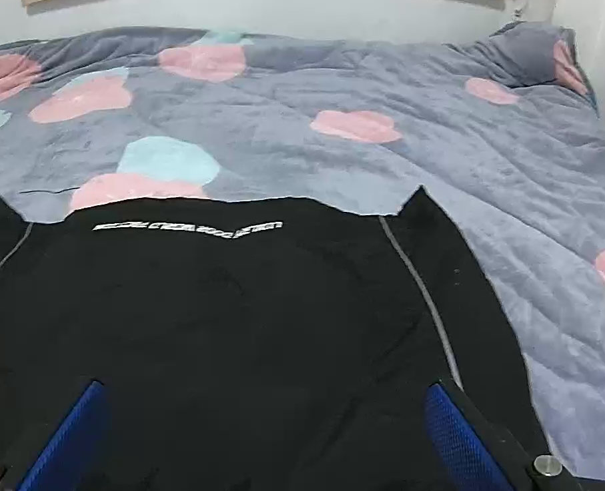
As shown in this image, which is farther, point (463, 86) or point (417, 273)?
point (463, 86)

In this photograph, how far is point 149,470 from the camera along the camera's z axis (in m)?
0.216

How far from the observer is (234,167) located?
1.952 ft

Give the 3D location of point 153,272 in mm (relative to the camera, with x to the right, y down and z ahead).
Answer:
(-116, 21, 308)

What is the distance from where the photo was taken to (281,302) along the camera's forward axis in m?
0.300

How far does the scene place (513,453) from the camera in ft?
0.240

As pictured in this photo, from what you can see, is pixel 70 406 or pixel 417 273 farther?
pixel 417 273

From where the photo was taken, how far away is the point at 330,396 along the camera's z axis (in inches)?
9.98

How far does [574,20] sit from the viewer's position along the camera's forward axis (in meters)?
0.782

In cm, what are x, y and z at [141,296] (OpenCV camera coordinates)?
(-12.1, 3.7, 29.2)

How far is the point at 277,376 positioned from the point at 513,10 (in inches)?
47.75

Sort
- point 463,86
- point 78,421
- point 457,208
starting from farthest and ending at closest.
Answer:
point 463,86 > point 457,208 > point 78,421

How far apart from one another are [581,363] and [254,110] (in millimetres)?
650

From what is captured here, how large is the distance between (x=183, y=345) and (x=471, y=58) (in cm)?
99.4

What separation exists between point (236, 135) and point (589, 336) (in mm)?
586

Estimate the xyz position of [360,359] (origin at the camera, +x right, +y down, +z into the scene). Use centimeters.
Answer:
(4.1, 7.8, 27.7)

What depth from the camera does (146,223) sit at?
1.145 feet

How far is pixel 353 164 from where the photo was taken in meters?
0.608

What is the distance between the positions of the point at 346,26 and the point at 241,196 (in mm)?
731

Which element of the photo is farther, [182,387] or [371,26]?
[371,26]

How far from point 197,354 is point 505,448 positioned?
0.729ft

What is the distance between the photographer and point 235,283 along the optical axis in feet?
1.019

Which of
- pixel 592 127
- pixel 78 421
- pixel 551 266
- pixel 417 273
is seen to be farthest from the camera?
pixel 592 127
